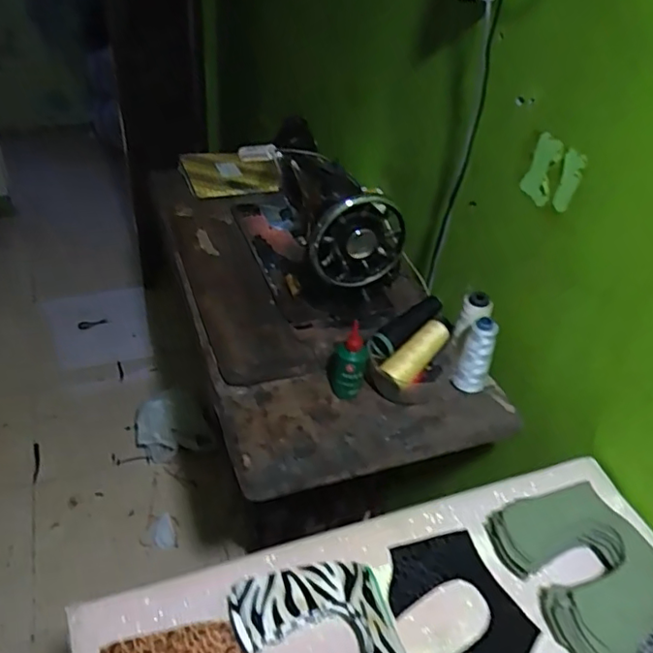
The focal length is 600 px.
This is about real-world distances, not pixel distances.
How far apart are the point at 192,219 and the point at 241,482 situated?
22.12 inches

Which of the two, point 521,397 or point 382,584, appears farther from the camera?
point 521,397

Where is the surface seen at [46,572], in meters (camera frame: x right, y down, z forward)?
(-0.612, 0.538, 1.323)

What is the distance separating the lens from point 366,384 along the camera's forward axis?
0.820m

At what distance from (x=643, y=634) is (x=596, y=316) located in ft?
1.100

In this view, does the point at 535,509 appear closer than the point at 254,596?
No

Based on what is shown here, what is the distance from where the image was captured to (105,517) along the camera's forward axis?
4.664 feet

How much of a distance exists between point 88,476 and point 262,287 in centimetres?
86.7

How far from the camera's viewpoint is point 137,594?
1.900ft

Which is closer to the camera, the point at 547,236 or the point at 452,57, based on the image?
the point at 547,236

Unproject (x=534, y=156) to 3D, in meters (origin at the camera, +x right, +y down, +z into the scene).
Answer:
(0.260, -0.213, 0.755)

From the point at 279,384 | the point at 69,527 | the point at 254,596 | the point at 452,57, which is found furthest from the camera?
the point at 69,527

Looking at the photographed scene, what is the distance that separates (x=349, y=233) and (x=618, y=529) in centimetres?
46.3

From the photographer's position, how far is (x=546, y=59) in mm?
722

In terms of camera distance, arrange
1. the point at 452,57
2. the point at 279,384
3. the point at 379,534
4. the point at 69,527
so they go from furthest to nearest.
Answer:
the point at 69,527, the point at 452,57, the point at 279,384, the point at 379,534

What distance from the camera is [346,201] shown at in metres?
0.757

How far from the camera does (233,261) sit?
998 millimetres

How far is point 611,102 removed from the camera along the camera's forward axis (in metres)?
0.675

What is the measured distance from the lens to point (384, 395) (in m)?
0.806

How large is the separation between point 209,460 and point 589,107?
45.55 inches

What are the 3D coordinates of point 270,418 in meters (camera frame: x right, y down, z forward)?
(-0.072, 0.118, 0.780)

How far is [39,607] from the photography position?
1269 mm

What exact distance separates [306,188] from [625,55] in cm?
52.8
